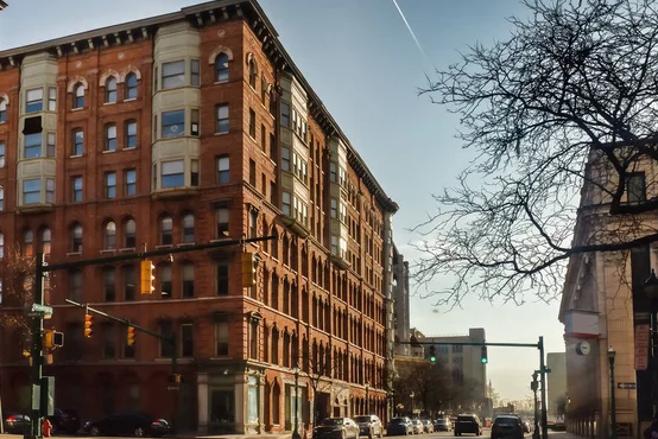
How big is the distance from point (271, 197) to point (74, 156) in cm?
1445

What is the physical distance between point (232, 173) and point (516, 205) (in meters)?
47.0

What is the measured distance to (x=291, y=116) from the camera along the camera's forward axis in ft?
237

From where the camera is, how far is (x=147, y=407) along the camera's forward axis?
61.5m

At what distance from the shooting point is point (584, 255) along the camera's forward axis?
218 feet

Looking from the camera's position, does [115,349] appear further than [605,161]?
Yes

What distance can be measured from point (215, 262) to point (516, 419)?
21733mm

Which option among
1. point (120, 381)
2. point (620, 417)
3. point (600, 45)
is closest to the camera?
point (600, 45)

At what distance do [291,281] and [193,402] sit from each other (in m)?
15.7

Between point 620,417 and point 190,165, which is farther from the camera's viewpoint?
point 190,165

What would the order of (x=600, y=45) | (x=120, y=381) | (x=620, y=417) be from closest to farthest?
(x=600, y=45)
(x=620, y=417)
(x=120, y=381)

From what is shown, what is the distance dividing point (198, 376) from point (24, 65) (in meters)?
26.9

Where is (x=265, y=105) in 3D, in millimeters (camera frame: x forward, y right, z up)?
(68283, -4613, 8319)

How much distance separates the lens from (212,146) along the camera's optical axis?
63090 mm

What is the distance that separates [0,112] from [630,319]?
154ft

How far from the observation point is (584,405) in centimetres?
7077

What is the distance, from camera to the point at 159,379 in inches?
2437

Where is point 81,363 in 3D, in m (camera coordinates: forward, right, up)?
(64.03, -16.82, -9.80)

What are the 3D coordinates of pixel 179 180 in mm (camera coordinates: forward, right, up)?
(63263, -10018, 2595)

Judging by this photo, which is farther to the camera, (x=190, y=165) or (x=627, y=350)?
(x=190, y=165)

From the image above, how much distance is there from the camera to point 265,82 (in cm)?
6827

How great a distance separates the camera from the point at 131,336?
45303 millimetres

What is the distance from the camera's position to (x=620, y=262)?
59.5 feet
